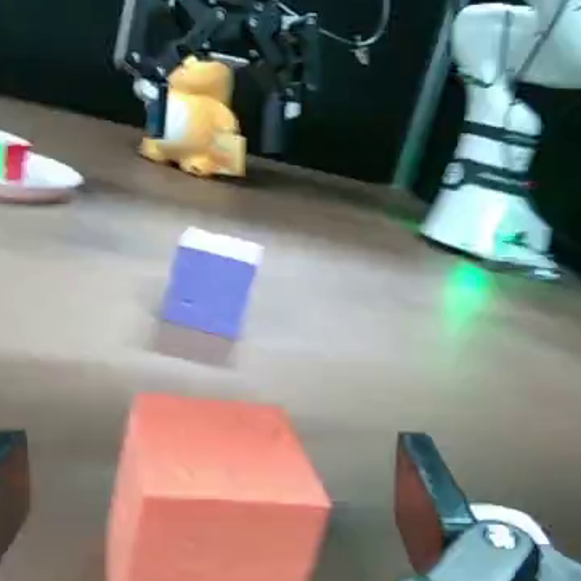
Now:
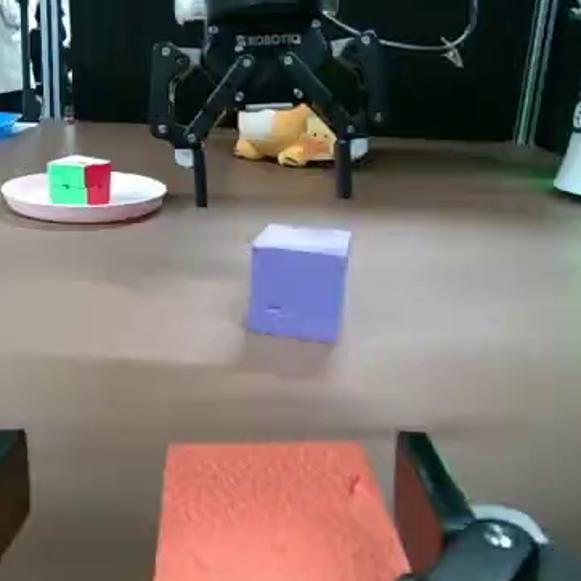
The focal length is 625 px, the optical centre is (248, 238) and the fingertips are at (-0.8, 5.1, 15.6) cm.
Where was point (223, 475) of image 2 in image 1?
[186, 415]
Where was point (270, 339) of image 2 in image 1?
[180, 329]
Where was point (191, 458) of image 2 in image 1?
[157, 403]
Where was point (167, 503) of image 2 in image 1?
[144, 432]
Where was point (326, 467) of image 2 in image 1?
[259, 422]
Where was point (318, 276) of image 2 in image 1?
[231, 279]
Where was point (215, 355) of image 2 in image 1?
[130, 339]
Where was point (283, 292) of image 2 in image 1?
[198, 289]
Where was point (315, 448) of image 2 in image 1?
[250, 408]
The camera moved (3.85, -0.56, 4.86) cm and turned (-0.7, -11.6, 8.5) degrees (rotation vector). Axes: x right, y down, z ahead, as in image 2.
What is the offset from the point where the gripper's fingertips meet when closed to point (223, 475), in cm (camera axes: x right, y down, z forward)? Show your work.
In image 1: (186, 415)
Lens distortion: small
Corrected for the turn = (186, 415) rotated by (0.7, 11.6, -8.5) degrees = (339, 405)
Parallax in x = 339 − 223 = 116 px
Pixels from centre = 339 − 248 = 91 px
Depth = (focal length × move right − pixels from centre × move ahead) / parallax = (625 × 3.85 − 91 × 4.86) / 116 = (2406.25 − 442.26) / 116 = 1963.99 / 116 = 16.9 cm
Right of the camera = (x − centre x) × depth / focal length = (223 − 248) × 16.9 / 625 = -0.7 cm
Down from the camera = (y − centre y) × depth / focal length = (475 − 238) × 16.9 / 625 = 6.4 cm
From the fingertips = (right, down, depth) − fingertips = (-0.7, 6.4, 16.9) − (-0.8, 5.1, 15.6) = (0.1, 1.3, 1.3) cm
Is that point where the fingertips would close? maybe
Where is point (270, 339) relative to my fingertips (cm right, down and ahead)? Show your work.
In image 1: (180, 329)
Lens distortion: small
Corrected for the turn = (180, 329) rotated by (0.7, 11.6, -8.5) degrees = (320, 321)
Parallax in x = 320 − 270 = 50 px
Pixels from centre = 320 − 248 = 72 px
Depth = (focal length × move right − pixels from centre × move ahead) / parallax = (625 × 3.85 − 72 × 4.86) / 50 = (2406.25 − 349.92) / 50 = 2056.33 / 50 = 41.1 cm
Right of the camera = (x − centre x) × depth / focal length = (270 − 248) × 41.1 / 625 = 1.4 cm
Down from the camera = (y − centre y) × depth / focal length = (339 − 238) × 41.1 / 625 = 6.6 cm
From the fingertips = (right, down, depth) − fingertips = (1.4, 6.6, 41.1) − (-0.8, 5.1, 15.6) = (2.2, 1.5, 25.5) cm
Is that point where the fingertips would close? no
